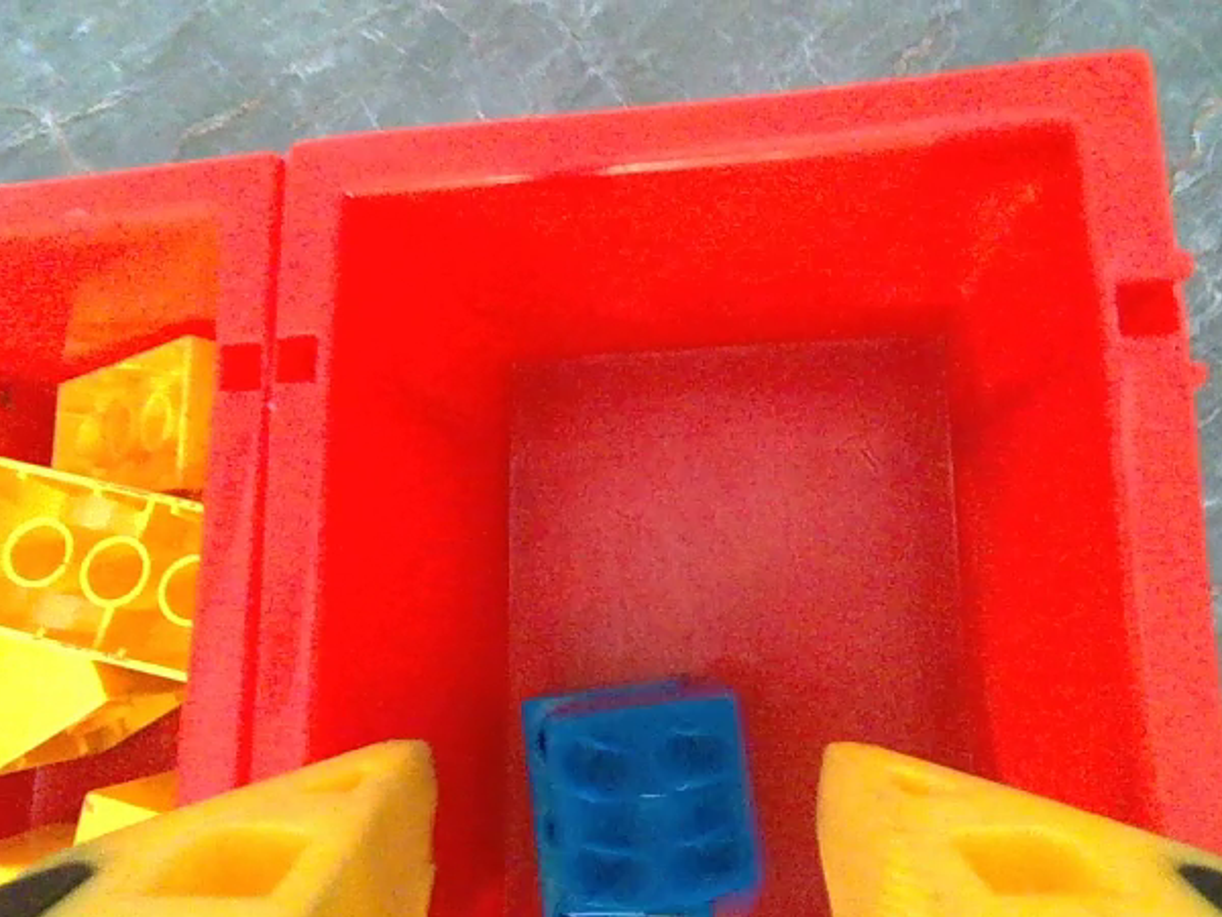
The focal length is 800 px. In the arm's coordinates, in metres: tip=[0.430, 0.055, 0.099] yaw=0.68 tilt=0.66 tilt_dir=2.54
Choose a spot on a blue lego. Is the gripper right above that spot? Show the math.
Blue lego: at (644, 820)
Where the gripper would land: (689, 729)
Gap right in the image ≈ -0.008 m
Gap up in the image ≈ -0.016 m
Image right, in the arm's axes = (cos(yaw), sin(yaw)) = (cos(0.68), sin(0.68)) = (0.778, 0.629)
Image up, in the arm's axes = (-sin(yaw), cos(yaw)) = (-0.629, 0.778)
Move = gap right × image right + gap up × image up = -0.008 × (0.778, 0.629) + (-0.016) × (-0.629, 0.778) = (0.004, -0.017) m
New position = tip + move = (0.430, 0.055) + (0.004, -0.017) = (0.434, 0.038) m
Distance to move = √(0.004² + (-0.017)²) = 0.017 m
Lined up (within 0.02 m)? 0.017 < 0.02, so yes
